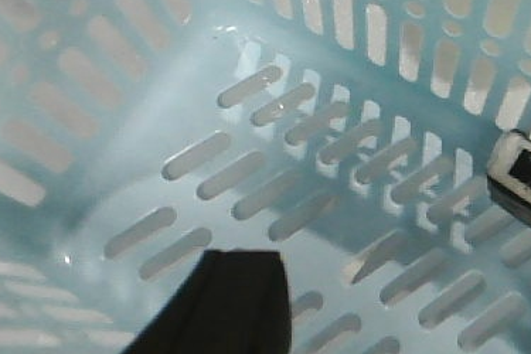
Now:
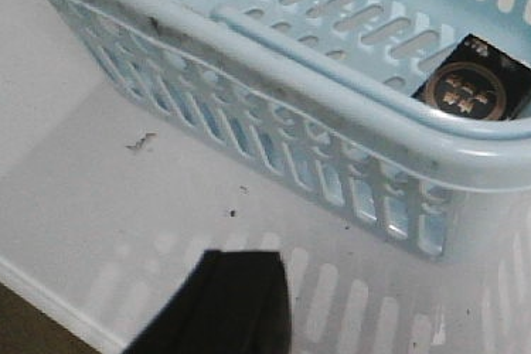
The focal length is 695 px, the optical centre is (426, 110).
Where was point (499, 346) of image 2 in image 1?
out of view
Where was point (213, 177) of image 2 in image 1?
out of view
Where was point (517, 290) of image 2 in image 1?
out of view
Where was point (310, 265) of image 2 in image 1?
out of view
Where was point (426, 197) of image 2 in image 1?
out of view
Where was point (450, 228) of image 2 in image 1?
out of view
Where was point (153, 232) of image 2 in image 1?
out of view
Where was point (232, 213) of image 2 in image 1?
out of view
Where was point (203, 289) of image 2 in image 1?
on the gripper
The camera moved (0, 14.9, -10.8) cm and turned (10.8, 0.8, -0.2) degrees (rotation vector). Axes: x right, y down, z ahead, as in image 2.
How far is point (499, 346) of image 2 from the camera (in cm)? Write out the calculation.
Same point in image 1: out of view, so can't triangulate
Depth by eye ≈ 36.6 cm
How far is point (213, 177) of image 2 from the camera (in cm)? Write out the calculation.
Same point in image 1: out of view, so can't triangulate
Depth by eye ≈ 40.7 cm
